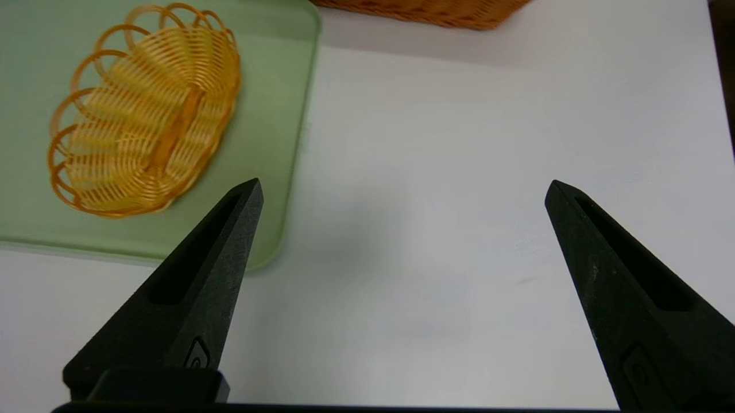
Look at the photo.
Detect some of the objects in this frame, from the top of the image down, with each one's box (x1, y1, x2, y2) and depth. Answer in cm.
- green tray: [0, 0, 320, 269]; 34.8 cm
- yellow wicker basket: [48, 3, 241, 218]; 31.2 cm

